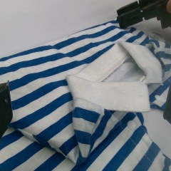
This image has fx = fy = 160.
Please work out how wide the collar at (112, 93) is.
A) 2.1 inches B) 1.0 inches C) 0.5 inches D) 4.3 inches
D)

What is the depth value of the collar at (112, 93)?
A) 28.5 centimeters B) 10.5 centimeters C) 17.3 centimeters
C)

